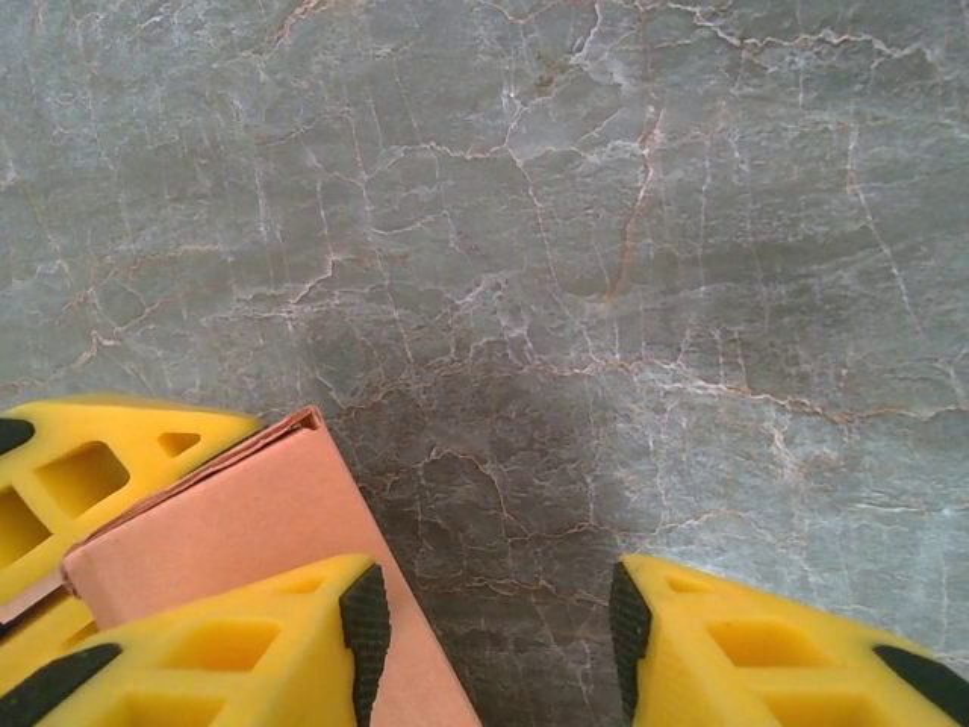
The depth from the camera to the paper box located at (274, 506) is 9.4 centimetres.
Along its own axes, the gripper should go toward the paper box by 3.5 centimetres to the left and 1.0 centimetres up.
